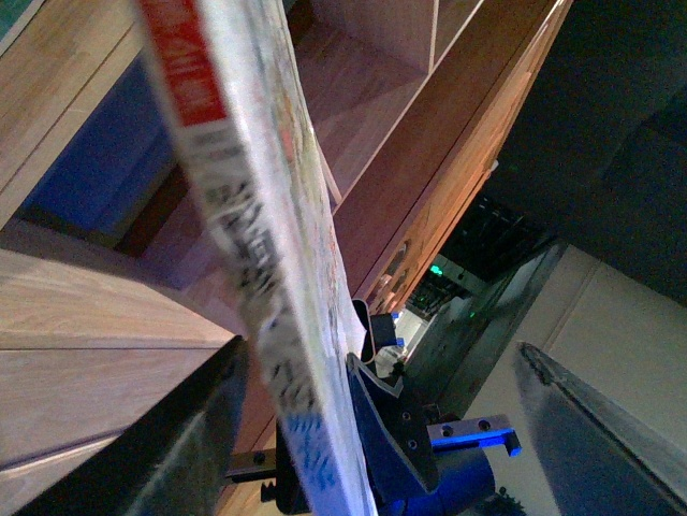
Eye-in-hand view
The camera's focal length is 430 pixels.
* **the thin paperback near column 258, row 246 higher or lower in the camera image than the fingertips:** higher
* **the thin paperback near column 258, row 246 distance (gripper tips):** 4.4 cm
